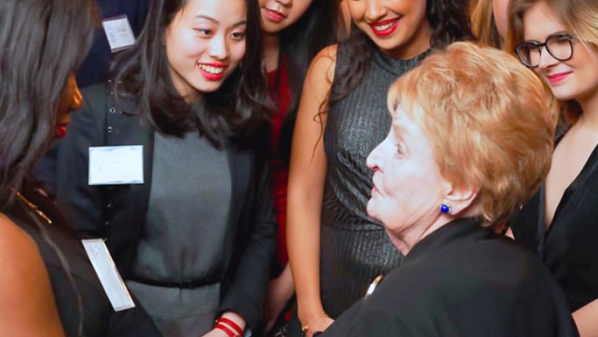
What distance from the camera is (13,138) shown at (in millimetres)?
1303

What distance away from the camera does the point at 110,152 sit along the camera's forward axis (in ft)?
7.34

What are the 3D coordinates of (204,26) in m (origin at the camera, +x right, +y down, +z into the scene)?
(-0.22, -0.33, 2.28)

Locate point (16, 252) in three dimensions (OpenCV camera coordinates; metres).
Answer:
(-0.36, 0.11, 1.26)

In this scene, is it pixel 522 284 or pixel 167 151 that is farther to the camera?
pixel 167 151

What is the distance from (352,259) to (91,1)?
45.9 inches

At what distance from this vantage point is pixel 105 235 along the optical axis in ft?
7.45

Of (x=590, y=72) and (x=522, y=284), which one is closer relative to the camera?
(x=522, y=284)

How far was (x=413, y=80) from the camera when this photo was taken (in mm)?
1471

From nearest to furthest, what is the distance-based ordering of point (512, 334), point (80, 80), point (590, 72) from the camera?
point (512, 334)
point (590, 72)
point (80, 80)

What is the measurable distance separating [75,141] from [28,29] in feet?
3.24

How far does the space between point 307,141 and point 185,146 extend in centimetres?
32

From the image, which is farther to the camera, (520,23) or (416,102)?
(520,23)

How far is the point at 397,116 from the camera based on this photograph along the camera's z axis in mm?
1485

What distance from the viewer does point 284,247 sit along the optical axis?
2.79 m

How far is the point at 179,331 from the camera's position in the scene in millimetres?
2362

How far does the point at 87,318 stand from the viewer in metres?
1.39

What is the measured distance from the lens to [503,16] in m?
2.69

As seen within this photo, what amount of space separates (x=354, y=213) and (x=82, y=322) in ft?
3.55

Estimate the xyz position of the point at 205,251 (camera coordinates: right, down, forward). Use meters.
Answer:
(-0.22, 0.20, 2.33)

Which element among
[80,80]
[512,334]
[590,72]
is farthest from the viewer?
[80,80]

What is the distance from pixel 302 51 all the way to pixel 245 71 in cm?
43

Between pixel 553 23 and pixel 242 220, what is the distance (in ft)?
2.89
